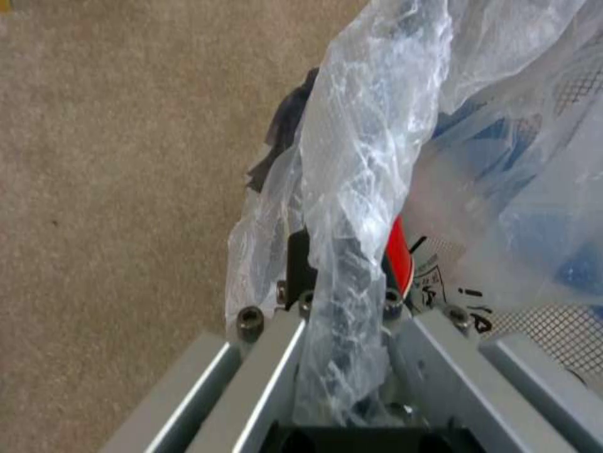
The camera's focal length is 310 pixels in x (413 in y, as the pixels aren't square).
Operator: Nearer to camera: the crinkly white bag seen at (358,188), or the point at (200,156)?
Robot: The crinkly white bag seen at (358,188)
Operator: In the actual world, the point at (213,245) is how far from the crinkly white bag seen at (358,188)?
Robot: 36.6cm
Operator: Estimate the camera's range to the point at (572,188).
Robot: 19.4cm
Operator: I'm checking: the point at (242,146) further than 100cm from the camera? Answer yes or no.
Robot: No
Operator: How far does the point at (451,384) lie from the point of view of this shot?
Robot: 7.3cm
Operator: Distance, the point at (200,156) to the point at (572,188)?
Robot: 42.4cm
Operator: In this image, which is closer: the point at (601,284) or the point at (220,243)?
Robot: The point at (601,284)
